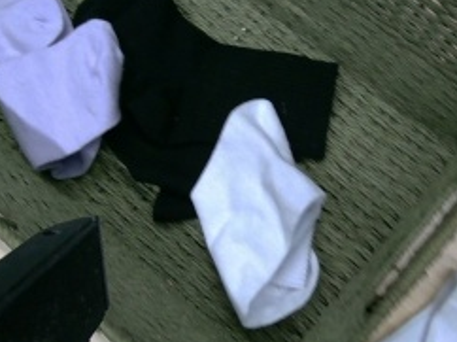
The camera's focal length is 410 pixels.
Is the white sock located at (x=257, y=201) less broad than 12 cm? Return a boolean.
true

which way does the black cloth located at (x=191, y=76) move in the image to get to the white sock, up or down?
down

